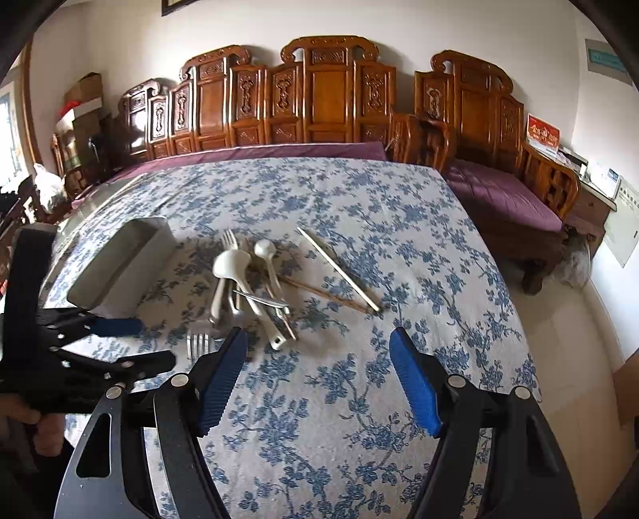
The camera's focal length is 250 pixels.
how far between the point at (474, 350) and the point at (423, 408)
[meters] 0.216 m.
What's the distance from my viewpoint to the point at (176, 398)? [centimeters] 6.2 cm.
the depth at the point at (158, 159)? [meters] 1.328 m.
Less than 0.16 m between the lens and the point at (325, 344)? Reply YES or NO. NO.
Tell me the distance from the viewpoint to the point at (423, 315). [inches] 10.5 in.
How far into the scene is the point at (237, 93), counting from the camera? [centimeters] 110.0 cm.
